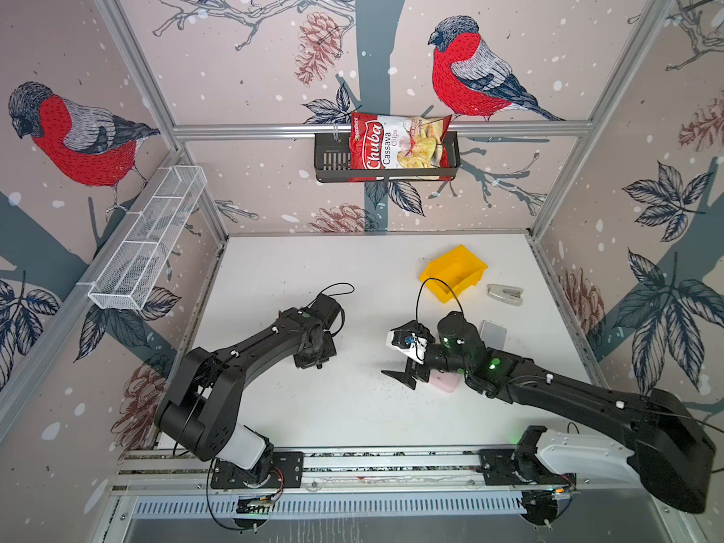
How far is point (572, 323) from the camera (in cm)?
104.6
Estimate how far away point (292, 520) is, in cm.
69.4
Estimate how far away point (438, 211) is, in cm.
121.6
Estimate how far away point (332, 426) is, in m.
0.814
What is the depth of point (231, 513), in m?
0.701
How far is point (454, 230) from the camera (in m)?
1.279
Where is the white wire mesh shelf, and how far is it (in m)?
(127, 282), 0.709 m
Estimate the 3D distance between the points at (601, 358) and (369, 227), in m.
0.835
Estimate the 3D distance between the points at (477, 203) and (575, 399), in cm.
81.4
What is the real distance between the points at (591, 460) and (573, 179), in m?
0.849
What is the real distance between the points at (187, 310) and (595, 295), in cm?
125.2
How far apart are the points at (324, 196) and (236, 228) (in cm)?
37.3
